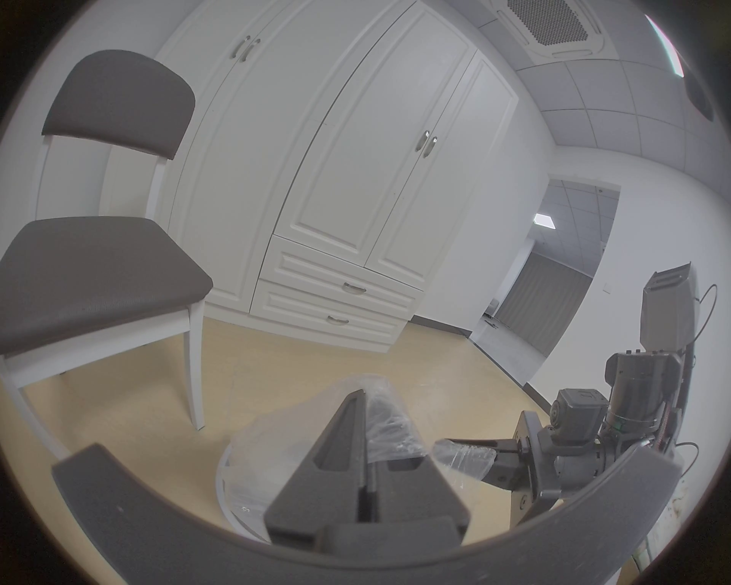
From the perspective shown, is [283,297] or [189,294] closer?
[189,294]

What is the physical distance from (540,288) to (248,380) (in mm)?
7328

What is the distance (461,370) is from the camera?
4.602 feet

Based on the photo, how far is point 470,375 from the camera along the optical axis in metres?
1.389

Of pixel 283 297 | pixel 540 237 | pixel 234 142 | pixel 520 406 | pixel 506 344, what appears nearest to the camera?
pixel 234 142

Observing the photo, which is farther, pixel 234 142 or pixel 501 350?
pixel 501 350

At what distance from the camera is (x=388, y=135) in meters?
0.632

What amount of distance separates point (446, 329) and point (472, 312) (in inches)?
15.88

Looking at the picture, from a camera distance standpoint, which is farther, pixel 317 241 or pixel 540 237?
pixel 540 237

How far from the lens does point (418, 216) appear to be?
0.831 metres

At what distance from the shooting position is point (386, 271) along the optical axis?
90.7cm

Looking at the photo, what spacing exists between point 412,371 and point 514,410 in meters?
0.946

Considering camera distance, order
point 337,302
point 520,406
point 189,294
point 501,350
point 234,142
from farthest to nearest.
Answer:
1. point 501,350
2. point 520,406
3. point 337,302
4. point 234,142
5. point 189,294

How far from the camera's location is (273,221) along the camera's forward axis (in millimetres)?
652

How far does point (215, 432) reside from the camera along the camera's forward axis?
0.374 m

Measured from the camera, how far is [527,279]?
203.21 inches

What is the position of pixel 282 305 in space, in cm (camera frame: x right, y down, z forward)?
(-35.7, 5.1, 81.4)

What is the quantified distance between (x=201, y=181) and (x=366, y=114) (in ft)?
2.074

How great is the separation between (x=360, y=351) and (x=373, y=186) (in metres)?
0.829

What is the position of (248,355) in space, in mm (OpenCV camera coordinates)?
(-455, 240, 683)

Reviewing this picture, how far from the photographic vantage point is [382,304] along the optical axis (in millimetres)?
970

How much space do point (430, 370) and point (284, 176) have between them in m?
1.309

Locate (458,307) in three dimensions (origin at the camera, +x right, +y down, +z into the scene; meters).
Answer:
(1.020, 0.147, 2.044)
